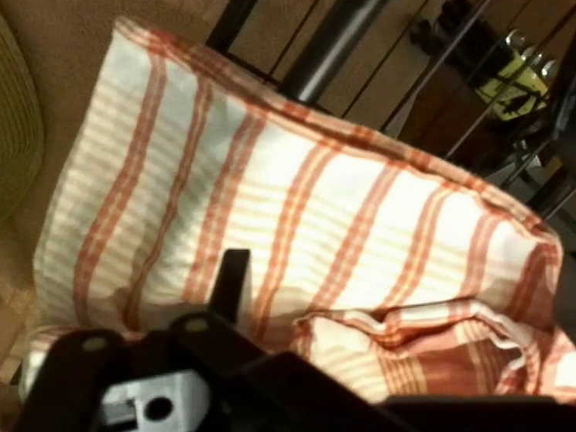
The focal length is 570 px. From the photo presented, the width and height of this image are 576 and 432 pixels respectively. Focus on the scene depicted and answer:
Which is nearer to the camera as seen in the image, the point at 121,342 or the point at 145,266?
the point at 121,342

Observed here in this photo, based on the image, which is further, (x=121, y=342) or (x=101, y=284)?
(x=101, y=284)

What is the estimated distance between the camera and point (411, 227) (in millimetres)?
222

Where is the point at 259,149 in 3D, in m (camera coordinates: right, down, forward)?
(-0.010, -0.023, 0.196)

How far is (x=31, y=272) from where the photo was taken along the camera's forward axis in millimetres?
594

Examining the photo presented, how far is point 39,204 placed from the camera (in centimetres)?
55.3

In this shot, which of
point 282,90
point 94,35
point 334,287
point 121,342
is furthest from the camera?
point 94,35

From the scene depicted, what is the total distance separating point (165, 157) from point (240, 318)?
4.61 inches

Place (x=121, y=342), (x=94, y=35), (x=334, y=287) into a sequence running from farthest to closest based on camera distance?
(x=94, y=35) > (x=334, y=287) > (x=121, y=342)

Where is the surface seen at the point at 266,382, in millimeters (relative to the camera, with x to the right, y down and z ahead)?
(-3, 26, 91)

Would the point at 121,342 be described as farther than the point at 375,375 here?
No

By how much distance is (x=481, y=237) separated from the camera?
232 mm

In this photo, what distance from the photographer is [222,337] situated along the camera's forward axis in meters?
0.111

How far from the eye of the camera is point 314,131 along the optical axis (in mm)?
191

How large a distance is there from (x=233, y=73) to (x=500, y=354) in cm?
15.9

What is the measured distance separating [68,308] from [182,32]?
0.316 m

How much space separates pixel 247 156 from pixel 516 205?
0.357 ft

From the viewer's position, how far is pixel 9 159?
50.7cm

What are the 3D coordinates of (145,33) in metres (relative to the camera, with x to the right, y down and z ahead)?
(-0.055, -0.070, 0.218)

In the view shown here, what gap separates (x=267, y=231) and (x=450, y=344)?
98 mm

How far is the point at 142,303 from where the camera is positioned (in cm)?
23.1

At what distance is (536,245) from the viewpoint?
0.752 feet

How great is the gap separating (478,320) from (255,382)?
172 mm
